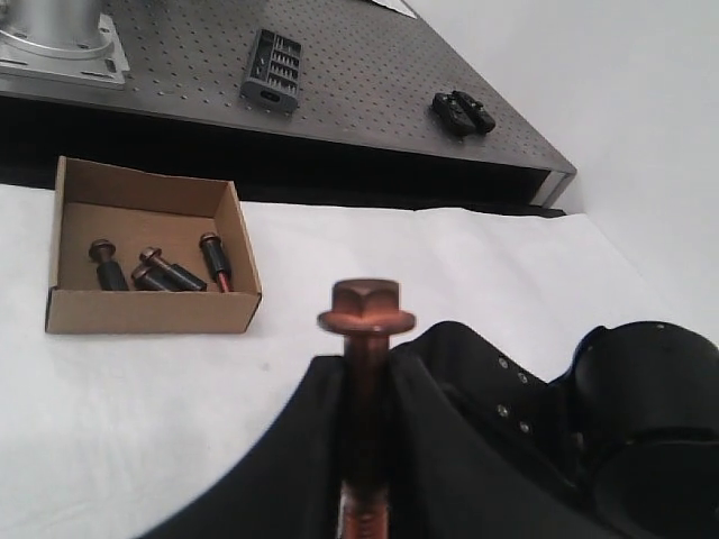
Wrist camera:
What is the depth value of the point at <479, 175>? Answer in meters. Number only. 0.863
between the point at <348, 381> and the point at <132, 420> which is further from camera point at <132, 420>
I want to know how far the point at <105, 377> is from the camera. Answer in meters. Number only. 0.398
